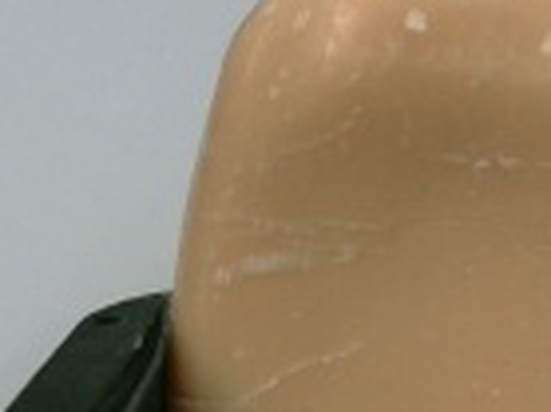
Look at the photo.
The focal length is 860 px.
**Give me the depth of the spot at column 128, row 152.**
The depth is 0.325m.

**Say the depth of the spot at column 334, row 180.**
Estimated at 0.082m.

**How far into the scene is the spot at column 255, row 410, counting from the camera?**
Roughly 0.082m from the viewpoint.

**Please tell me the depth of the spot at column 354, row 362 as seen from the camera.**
It's about 0.080m away.

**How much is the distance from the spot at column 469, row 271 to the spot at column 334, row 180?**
Best guess: 0.015m.

